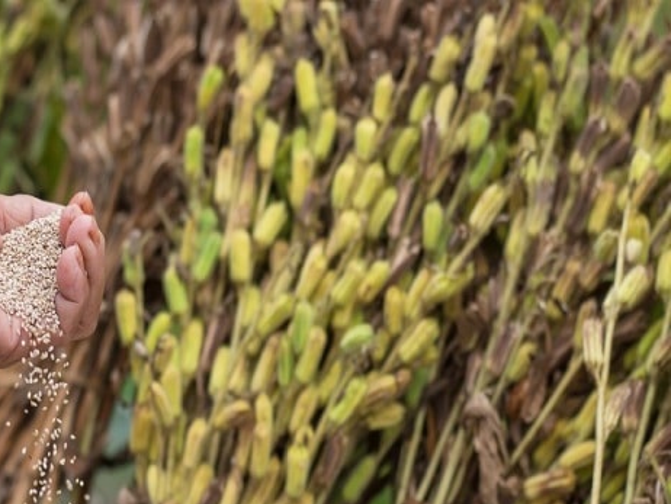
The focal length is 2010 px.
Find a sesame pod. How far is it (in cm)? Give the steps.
Pixel: (481, 54)
Endpoints: (472, 92), (490, 13)
Span in the image = √((490 − 472)² + (92 − 13)²) = 81 px
Actual span ≈ 3.2 cm
Depth = focal length × actual span ÷ span in the image = 2010 × 3.2 ÷ 81 = 79.4 cm
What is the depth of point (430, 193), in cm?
79.7
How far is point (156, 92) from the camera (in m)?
0.89
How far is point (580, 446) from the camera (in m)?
0.74
